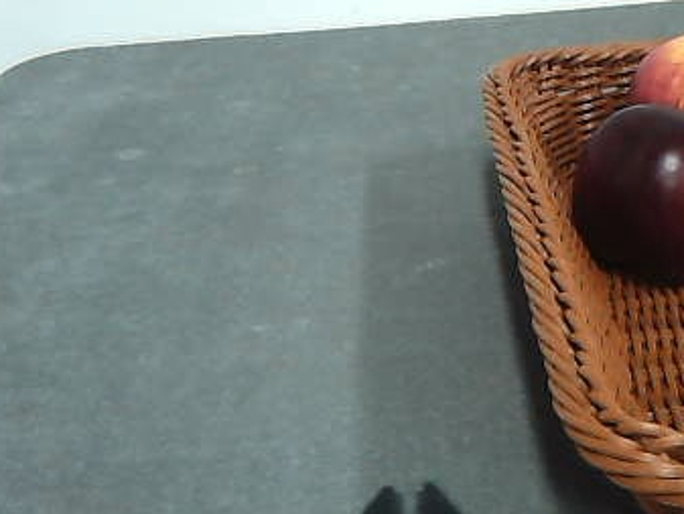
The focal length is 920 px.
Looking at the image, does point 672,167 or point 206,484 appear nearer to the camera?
point 206,484

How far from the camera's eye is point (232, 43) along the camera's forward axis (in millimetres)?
708

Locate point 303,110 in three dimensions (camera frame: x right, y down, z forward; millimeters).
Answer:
(-23, -90, 575)

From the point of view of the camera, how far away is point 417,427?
310 millimetres

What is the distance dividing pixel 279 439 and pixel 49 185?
259mm

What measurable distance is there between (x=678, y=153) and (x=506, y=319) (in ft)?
0.297

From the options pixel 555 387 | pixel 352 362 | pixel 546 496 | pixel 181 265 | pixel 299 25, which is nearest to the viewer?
pixel 555 387

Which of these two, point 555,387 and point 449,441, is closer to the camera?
point 555,387

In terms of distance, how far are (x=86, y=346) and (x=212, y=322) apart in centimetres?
4.9

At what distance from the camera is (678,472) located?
0.651 ft

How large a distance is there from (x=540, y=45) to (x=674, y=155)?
338 millimetres

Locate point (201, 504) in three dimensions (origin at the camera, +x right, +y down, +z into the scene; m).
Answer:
(-0.044, 0.078, 0.291)

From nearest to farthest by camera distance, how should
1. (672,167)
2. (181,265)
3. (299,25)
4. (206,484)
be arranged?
(206,484) < (672,167) < (181,265) < (299,25)

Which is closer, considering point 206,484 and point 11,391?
point 206,484

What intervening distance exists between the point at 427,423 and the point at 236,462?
65 mm

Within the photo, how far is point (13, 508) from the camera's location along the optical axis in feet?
0.983

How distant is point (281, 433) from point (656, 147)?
0.547 ft

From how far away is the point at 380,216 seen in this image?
17.50 inches

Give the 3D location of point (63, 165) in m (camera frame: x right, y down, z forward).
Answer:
(-0.155, -0.051, 0.535)

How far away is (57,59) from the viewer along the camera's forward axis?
717 millimetres

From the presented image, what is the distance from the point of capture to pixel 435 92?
1.907ft

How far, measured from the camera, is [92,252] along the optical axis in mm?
441

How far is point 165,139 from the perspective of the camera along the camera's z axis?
55.5 cm
